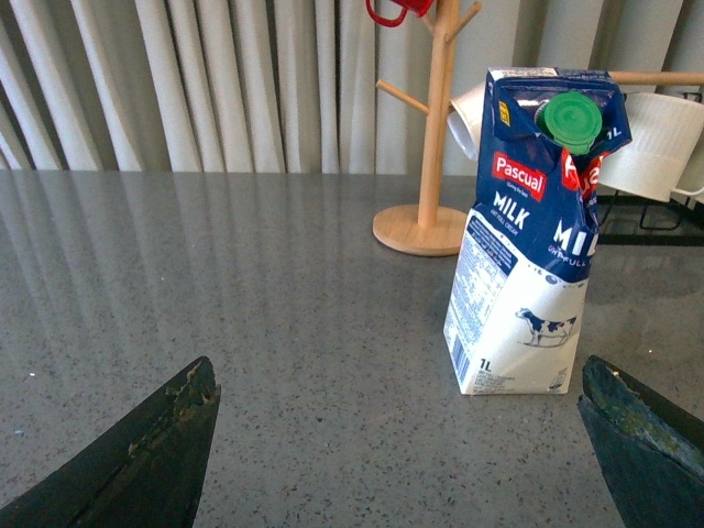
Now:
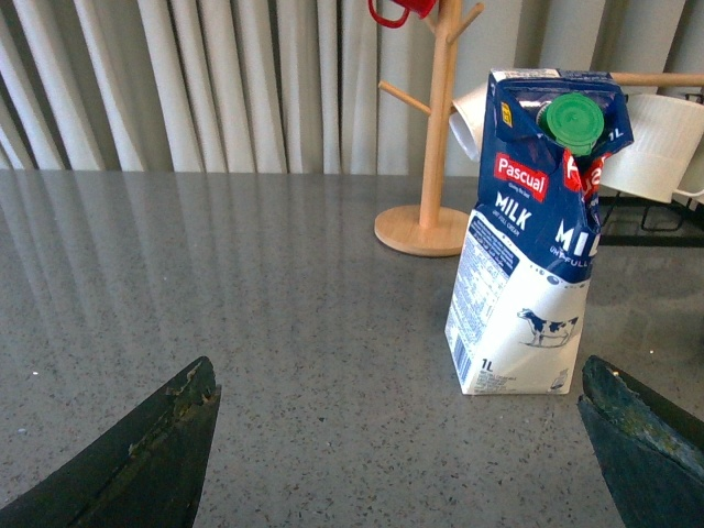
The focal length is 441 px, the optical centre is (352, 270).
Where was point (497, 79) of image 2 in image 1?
[495, 78]
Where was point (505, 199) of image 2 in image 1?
[503, 198]
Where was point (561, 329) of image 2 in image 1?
[559, 329]
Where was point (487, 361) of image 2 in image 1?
[486, 361]
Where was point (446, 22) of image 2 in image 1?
[443, 21]
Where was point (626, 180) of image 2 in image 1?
[625, 179]
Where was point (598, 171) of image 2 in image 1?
[597, 170]
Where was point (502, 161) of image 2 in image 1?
[500, 160]
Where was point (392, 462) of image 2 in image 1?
[390, 463]
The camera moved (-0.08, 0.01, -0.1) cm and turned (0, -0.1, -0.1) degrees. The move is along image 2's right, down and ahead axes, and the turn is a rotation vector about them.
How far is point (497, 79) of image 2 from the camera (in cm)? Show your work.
Match in image 1: (495, 78)
Lens distortion: small
Without the rotation = (495, 78) rotated by (0, 0.1, 0.1) degrees = (496, 78)
Shift in x = 496 - 497 = -1 px, too small to triangulate
Depth by eye ≈ 24.3 cm
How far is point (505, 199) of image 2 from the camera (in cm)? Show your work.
Match in image 1: (503, 198)
Lens distortion: small
Without the rotation = (503, 198) rotated by (0, 0.1, 0.1) degrees = (504, 198)
Shift in x = 504 - 505 = -1 px, too small to triangulate
Depth by eye ≈ 26.6 cm
